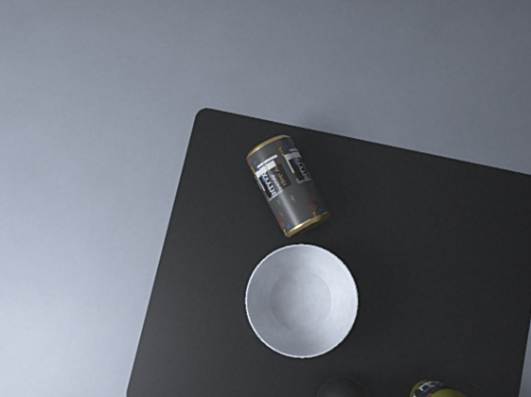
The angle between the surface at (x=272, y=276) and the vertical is 42°.
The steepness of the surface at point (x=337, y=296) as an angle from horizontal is 47°.
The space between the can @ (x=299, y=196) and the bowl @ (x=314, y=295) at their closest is 0.016 m.
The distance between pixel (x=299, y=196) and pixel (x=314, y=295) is 0.140 m.
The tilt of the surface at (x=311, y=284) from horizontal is 0°.
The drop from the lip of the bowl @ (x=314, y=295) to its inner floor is 0.065 m.
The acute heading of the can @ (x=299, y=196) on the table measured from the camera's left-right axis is 63°.
